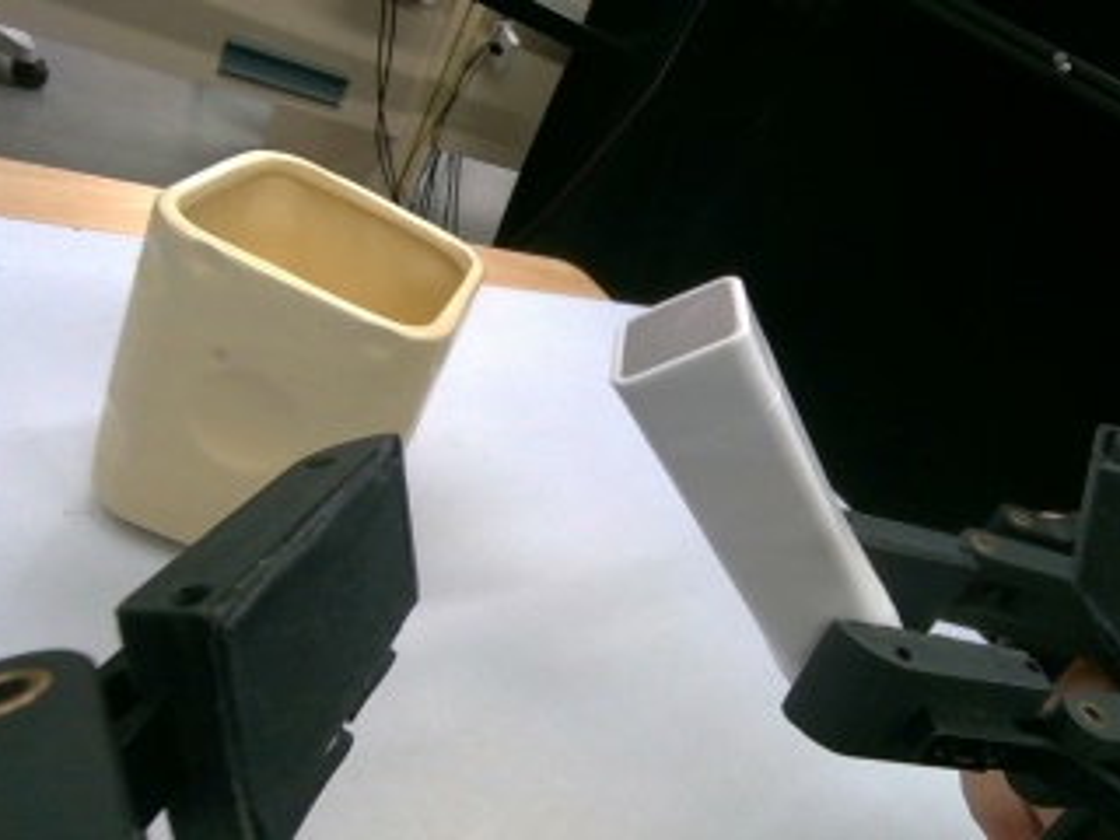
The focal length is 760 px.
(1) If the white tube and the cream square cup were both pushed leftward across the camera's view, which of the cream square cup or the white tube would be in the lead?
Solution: the cream square cup
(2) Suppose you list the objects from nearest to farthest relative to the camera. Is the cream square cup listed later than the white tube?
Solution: yes
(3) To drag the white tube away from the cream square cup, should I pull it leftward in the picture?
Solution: no
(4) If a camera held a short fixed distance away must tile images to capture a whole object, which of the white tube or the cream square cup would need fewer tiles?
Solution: the white tube
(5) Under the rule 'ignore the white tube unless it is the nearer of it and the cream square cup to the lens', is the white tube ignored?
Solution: no
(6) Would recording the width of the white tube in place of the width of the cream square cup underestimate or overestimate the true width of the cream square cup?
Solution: underestimate
